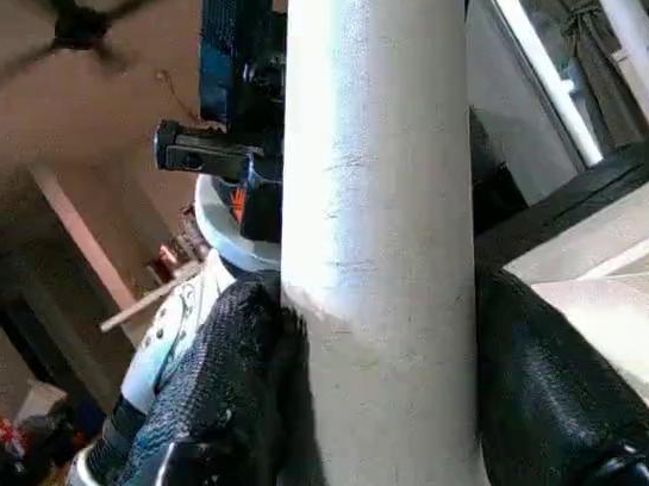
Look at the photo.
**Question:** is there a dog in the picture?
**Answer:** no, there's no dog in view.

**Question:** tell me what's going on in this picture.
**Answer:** a pale cylinder is held between two black textured gripper fingers in a tilted view of a room, with robot parts, a ceiling fan and some shelving behind it.

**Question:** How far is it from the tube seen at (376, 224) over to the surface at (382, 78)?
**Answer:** 29mm.

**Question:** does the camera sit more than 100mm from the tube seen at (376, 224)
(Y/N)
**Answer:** N.

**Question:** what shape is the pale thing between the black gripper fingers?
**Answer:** it's a long, straight cylinder.

